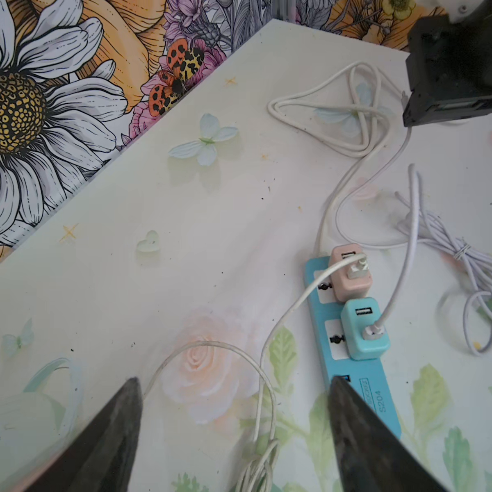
### What's the horizontal offset of the teal adapter from the tool tip in this view?
10.0 cm right.

### From where this photo was taken, how far away is the blue power strip?
24.4 cm.

### On which side, left or right, of the fingers is the blue power strip?
Right.

